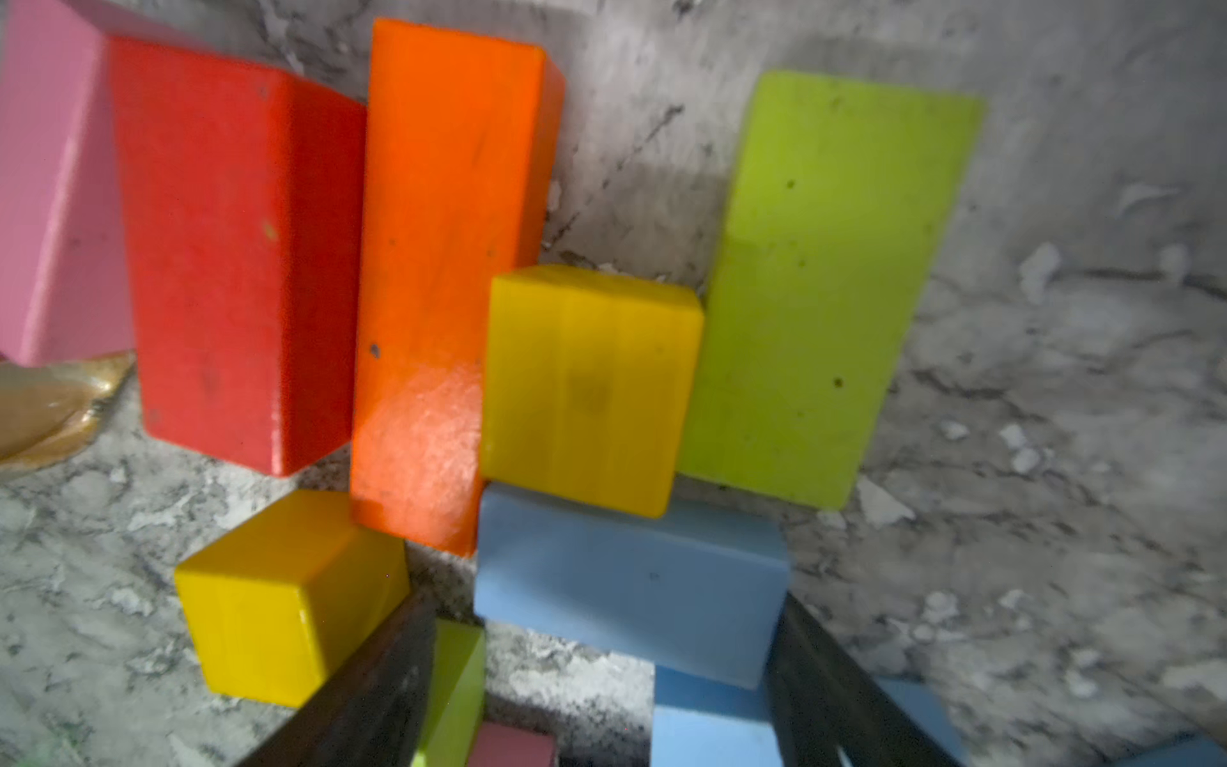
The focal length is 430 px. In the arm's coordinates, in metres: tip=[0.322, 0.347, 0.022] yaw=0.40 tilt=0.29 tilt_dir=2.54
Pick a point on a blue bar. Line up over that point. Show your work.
Blue bar: at (630, 585)
Going straight down, the gripper lands at: (601, 616)
Offset right in the image ≈ 0.007 m
Offset up in the image ≈ 0.013 m
Image right, in the arm's axes = (cos(yaw), sin(yaw)) = (cos(0.40), sin(0.40)) = (0.921, 0.389)
Image up, in the arm's axes = (-sin(yaw), cos(yaw)) = (-0.389, 0.921)
Move = offset right × image right + offset up × image up = 0.007 × (0.921, 0.389) + 0.013 × (-0.389, 0.921) = (0.001, 0.015) m
Target = tip + move = (0.322, 0.347) + (0.001, 0.015) = (0.323, 0.362) m
Length of the move = √(0.001² + 0.015²) = 0.015 m
Lined up before moving (within 0.02 m)? 0.015 < 0.02, so yes
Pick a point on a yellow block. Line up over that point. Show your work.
Yellow block: at (590, 385)
Going straight down, the gripper lands at: (601, 616)
Offset right in the image ≈ 0.003 m
Offset up in the image ≈ 0.055 m
Image right, in the arm's axes = (cos(yaw), sin(yaw)) = (cos(0.40), sin(0.40)) = (0.921, 0.389)
Image up, in the arm's axes = (-sin(yaw), cos(yaw)) = (-0.389, 0.921)
Move = offset right × image right + offset up × image up = 0.003 × (0.921, 0.389) + 0.055 × (-0.389, 0.921) = (-0.019, 0.052) m
Target = tip + move = (0.322, 0.347) + (-0.019, 0.052) = (0.303, 0.399) m
Length of the move = √((-0.019)² + 0.052²) = 0.055 m
Lined up before moving (within 0.02 m)? 0.055 ≥ 0.02, so no
